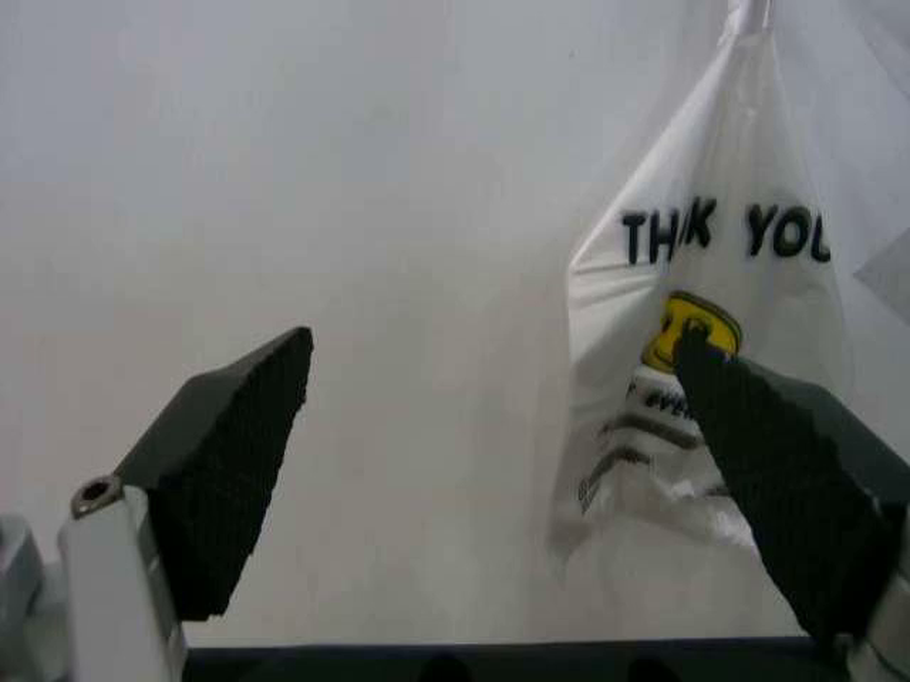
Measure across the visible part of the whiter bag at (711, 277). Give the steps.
Physical size ≈ 25.2 cm
Opposite edges: (568, 270), (835, 284)
Apparent size = √((835 - 568)² + (284 - 270)²) = 267 px
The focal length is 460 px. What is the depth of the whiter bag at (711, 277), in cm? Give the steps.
Depth = focal length · physical size / apparent size = 460 · 25.2 / 267 = 43.4 cm
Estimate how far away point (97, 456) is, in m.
0.444
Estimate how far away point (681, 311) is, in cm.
44.1
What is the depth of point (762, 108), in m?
0.396
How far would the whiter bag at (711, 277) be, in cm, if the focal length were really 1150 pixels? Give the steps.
Depth = focal length · physical size / apparent size = 1150 · 25.2 / 267 = 108.5 cm
